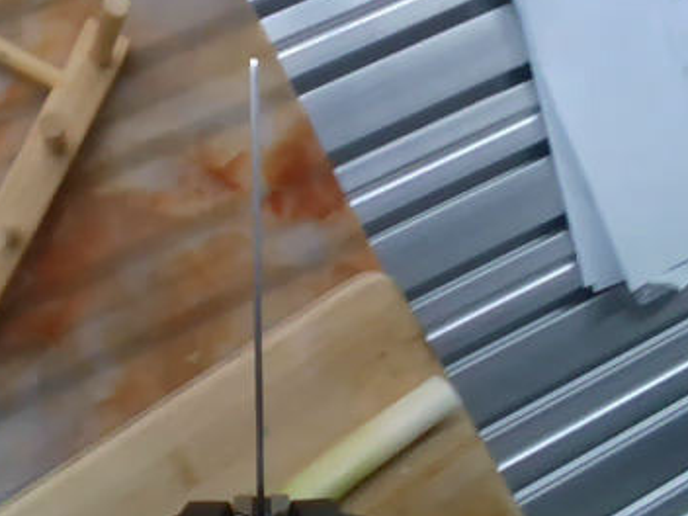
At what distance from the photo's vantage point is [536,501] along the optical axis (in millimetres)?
477

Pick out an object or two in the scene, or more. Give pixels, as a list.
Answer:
- blade (257, 278)

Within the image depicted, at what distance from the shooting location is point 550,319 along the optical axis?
476 mm

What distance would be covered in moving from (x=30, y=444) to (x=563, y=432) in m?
0.274

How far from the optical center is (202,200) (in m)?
0.413

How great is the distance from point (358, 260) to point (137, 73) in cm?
13.9

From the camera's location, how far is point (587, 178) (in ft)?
1.553

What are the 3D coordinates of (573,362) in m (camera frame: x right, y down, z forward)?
(0.122, 0.056, 0.481)

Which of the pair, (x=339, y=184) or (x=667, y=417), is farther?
(x=667, y=417)

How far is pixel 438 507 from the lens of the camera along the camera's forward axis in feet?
1.440

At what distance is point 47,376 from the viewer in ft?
1.288

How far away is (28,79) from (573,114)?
0.272m

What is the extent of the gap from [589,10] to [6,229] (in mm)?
311

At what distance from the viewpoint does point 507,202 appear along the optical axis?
0.465 m

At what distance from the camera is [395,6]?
0.441m

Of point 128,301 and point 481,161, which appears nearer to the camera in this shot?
point 128,301

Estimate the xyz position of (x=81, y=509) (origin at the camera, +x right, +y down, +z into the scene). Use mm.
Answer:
(-116, 111, 383)

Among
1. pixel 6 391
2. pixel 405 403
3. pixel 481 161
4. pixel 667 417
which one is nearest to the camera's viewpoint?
pixel 6 391
